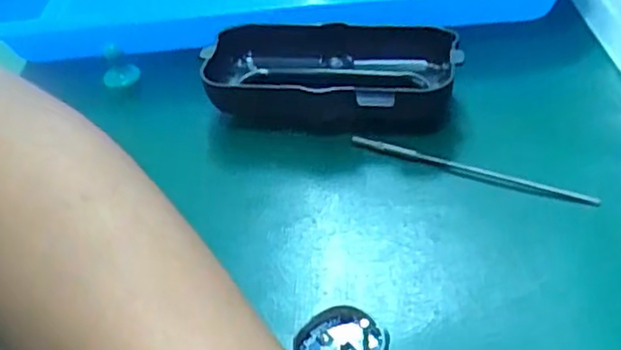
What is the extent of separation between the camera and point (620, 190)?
24.1 centimetres

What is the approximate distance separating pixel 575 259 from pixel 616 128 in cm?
7.3

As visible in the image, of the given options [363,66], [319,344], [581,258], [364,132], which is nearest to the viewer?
[319,344]

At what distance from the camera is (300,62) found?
1.016ft

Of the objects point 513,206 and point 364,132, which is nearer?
point 513,206

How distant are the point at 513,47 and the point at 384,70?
70mm

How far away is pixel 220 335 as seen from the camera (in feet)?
0.509

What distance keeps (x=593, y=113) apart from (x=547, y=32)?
2.65 inches

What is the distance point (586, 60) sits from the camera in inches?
12.07

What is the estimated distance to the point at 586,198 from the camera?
9.43 inches

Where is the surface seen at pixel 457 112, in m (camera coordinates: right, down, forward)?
(0.061, -0.026, 0.272)

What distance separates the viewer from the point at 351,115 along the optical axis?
0.279 m

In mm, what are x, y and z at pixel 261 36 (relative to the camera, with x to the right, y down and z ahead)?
(-24, -68, 319)

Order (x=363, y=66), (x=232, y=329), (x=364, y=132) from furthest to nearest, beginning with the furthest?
(x=363, y=66)
(x=364, y=132)
(x=232, y=329)

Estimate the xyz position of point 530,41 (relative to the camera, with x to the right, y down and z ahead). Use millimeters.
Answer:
(110, -67, 328)

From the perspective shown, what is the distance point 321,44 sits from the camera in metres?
0.307

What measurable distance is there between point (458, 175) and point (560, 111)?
66mm

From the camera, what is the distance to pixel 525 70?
0.312m

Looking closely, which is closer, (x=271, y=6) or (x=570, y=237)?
(x=570, y=237)

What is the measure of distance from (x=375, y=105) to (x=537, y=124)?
7.1cm

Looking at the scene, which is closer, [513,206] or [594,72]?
[513,206]

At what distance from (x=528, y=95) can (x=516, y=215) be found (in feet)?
0.256

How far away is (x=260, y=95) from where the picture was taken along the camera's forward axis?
277 millimetres
